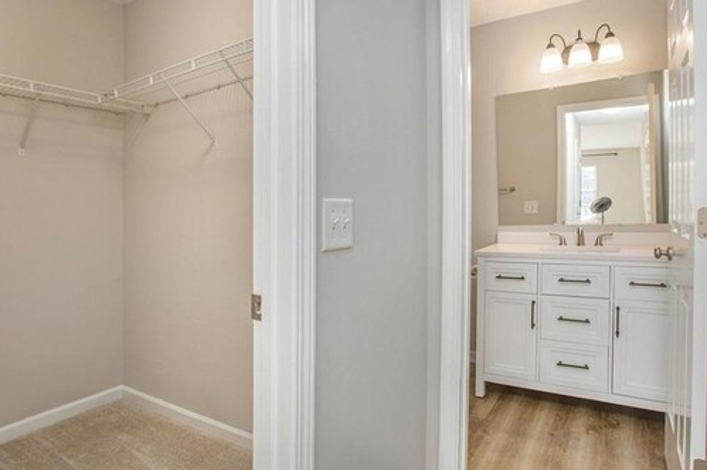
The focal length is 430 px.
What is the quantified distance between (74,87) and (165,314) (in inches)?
54.2

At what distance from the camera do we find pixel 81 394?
8.32 ft

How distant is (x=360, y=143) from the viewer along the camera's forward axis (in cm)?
116

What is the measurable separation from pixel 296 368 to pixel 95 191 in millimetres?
2197

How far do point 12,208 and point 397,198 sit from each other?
6.80 feet

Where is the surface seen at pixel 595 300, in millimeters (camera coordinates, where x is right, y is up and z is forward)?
(1339, -362, 2340)

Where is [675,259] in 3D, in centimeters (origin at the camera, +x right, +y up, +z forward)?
(123, -9, 160)

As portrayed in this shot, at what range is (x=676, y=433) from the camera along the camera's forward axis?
1581 mm

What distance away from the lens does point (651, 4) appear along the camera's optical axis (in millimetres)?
2577

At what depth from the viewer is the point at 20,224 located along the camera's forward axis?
2275 millimetres

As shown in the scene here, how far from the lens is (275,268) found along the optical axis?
36.8 inches

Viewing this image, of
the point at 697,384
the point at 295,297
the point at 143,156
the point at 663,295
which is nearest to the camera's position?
the point at 295,297

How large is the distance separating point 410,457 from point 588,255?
1.55 m

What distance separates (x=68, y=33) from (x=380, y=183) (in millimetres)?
2252

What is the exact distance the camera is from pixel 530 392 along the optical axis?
273 centimetres

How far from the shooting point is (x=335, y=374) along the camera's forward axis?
110 centimetres

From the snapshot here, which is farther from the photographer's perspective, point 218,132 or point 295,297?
point 218,132

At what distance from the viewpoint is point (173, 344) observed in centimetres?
244

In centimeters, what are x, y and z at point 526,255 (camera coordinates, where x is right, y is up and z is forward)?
(102, -12, 249)

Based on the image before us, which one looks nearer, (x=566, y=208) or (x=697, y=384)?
(x=697, y=384)

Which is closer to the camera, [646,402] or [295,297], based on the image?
[295,297]

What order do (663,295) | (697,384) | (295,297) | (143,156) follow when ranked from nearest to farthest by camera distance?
(295,297) → (697,384) → (663,295) → (143,156)

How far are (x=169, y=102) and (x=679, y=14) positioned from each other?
2414 millimetres
